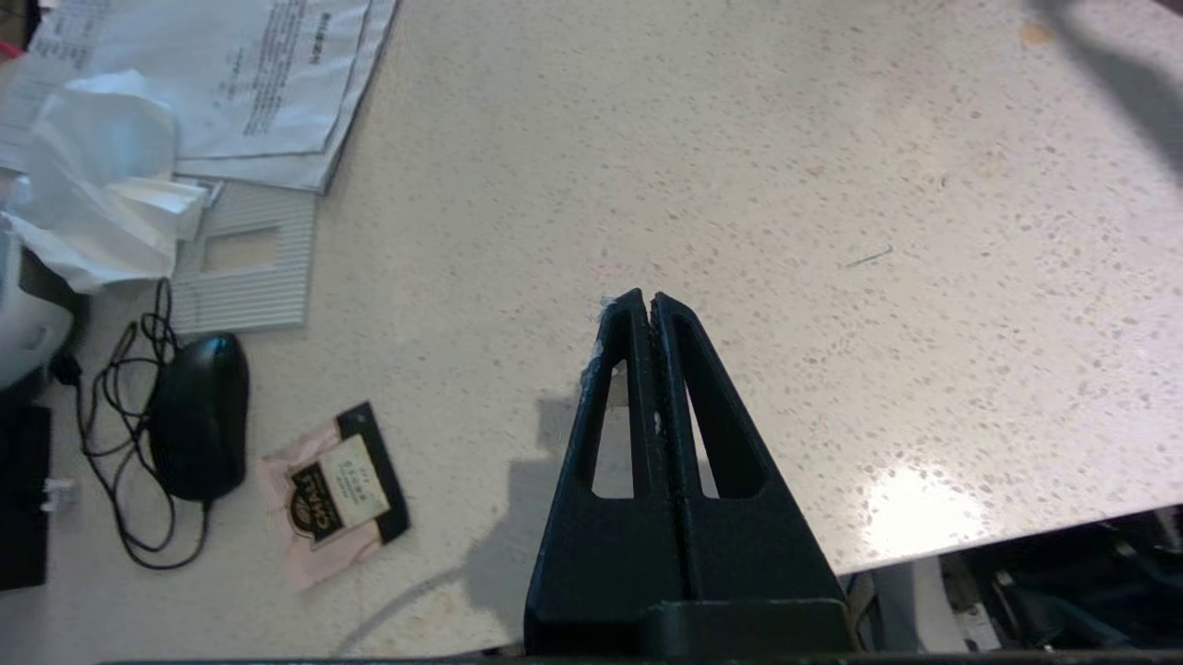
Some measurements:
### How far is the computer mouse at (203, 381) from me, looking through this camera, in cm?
~41.2 centimeters

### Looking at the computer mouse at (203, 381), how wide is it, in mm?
~66 millimeters

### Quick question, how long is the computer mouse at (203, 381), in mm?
~113 millimeters

